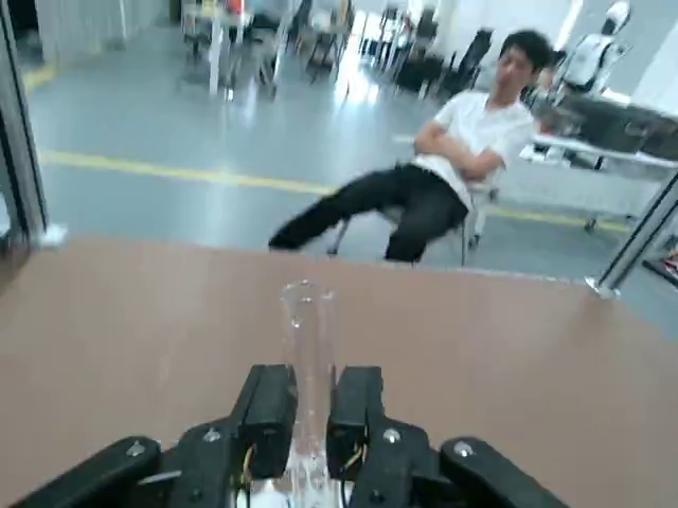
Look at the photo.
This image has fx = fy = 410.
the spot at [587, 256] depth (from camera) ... 289 centimetres
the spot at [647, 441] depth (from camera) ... 57 centimetres
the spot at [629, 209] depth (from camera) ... 272 centimetres
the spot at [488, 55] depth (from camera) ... 581 centimetres
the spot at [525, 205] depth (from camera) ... 344 centimetres
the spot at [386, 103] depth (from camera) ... 558 centimetres
